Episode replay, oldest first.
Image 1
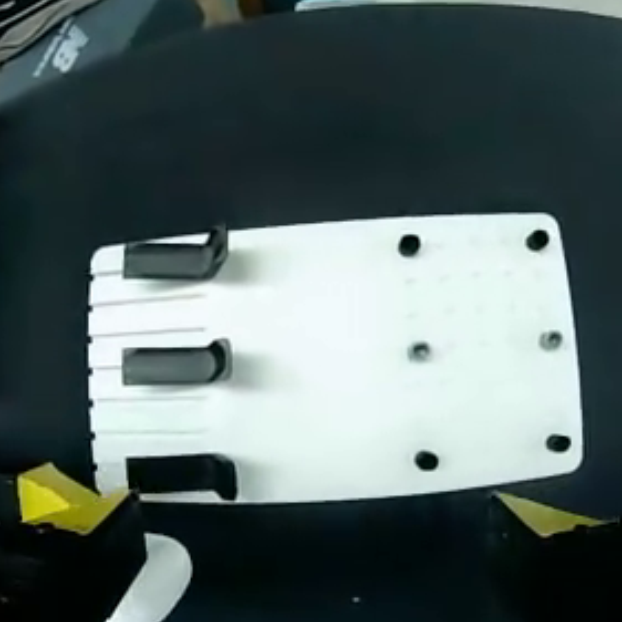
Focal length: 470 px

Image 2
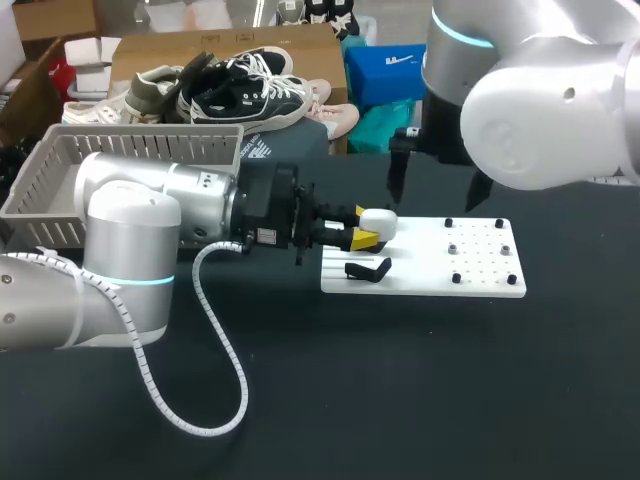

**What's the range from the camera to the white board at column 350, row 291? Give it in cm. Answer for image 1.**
About 26.4 centimetres.

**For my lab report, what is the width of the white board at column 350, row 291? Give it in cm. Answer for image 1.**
About 15.9 centimetres.

